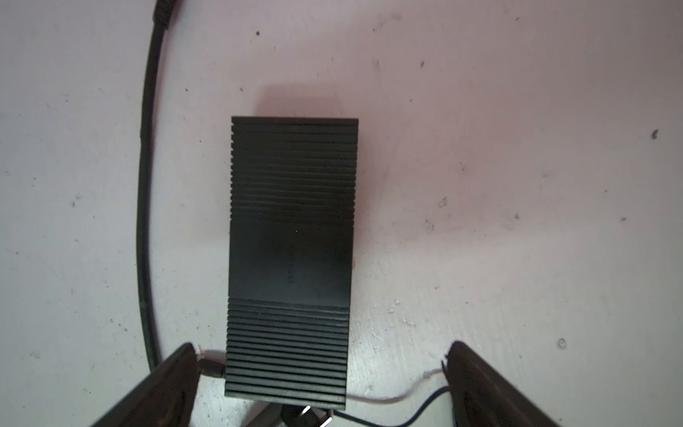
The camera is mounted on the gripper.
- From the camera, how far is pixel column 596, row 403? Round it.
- 17 cm
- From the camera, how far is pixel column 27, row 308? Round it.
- 16 cm
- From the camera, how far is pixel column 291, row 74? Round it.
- 15 cm
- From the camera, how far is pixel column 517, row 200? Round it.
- 16 cm
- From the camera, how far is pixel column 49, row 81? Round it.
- 15 cm
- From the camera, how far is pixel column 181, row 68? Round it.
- 15 cm
